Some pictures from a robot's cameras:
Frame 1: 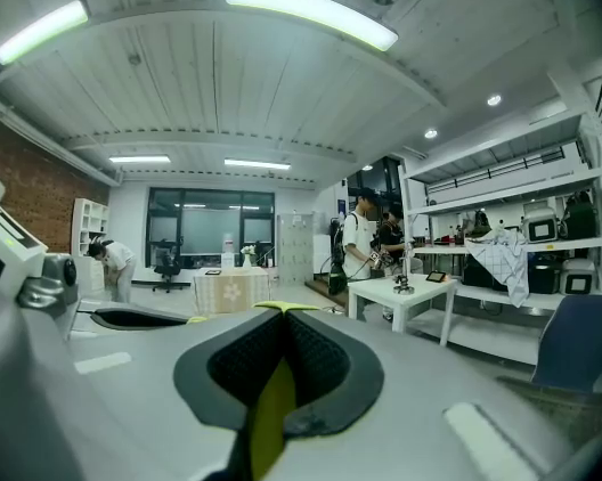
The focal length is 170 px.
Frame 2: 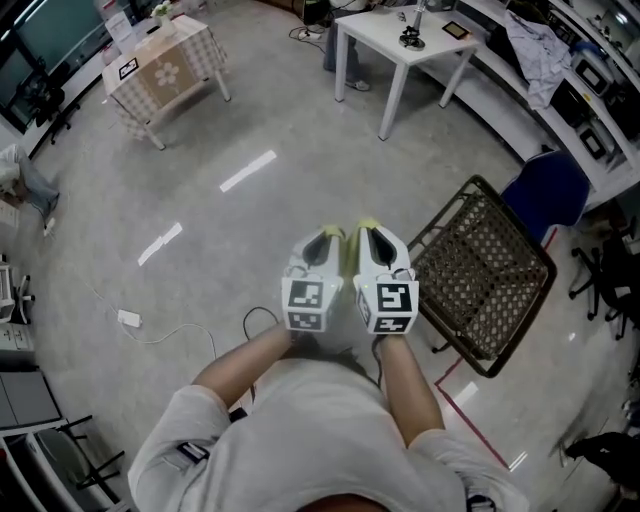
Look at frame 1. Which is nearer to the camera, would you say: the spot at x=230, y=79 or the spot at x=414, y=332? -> The spot at x=230, y=79
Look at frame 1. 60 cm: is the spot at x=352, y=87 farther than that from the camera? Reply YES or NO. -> YES
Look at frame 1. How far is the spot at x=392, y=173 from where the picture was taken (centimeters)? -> Approximately 686 cm
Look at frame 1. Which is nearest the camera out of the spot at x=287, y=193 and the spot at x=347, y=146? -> The spot at x=347, y=146
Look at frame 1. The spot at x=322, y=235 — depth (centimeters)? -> Approximately 465 cm
